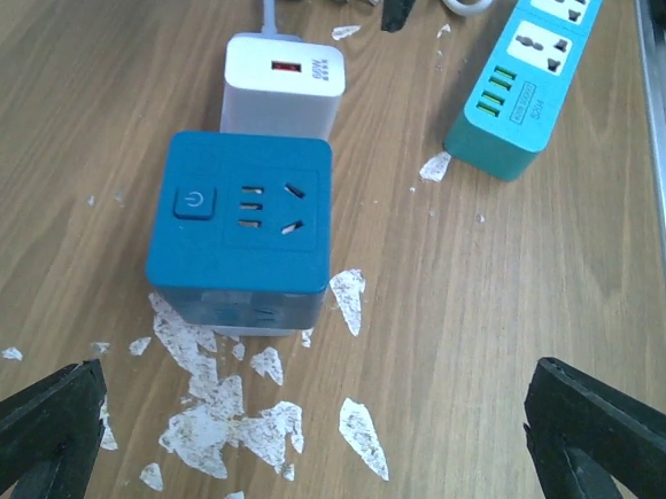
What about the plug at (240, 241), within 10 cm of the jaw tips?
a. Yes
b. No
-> a
